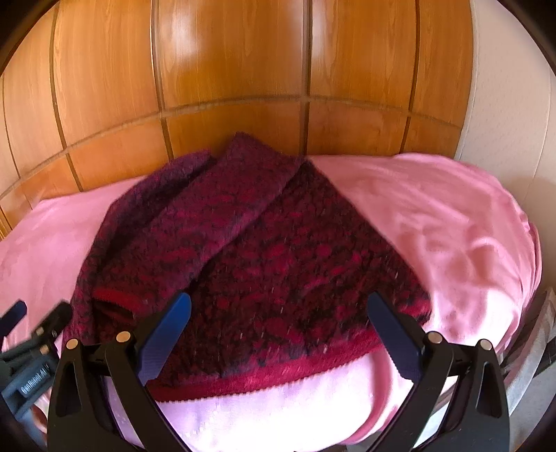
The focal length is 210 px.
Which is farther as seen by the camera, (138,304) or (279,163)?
(279,163)

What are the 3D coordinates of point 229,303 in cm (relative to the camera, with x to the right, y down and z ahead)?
(-4.1, 5.9, 18.5)

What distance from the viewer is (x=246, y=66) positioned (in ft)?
1.363

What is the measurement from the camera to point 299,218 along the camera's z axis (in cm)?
28.5

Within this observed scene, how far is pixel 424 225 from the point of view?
1.008 ft

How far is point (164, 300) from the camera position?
16.5 centimetres

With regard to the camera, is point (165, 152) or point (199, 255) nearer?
point (199, 255)

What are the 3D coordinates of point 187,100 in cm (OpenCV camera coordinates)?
(-22.6, -35.3, 44.0)

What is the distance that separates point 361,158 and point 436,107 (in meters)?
0.472

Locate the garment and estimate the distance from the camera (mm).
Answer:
(278, 261), 231 mm

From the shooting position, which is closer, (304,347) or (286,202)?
(304,347)

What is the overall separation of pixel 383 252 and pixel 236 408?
21.9 cm

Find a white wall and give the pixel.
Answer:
(503,104)

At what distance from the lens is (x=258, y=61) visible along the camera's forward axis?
0.410m

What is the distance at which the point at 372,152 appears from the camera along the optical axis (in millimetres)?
647

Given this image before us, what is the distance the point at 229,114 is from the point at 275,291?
0.494 metres

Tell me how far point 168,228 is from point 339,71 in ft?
1.923

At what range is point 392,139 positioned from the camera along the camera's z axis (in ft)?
2.022

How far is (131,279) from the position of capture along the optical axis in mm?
170
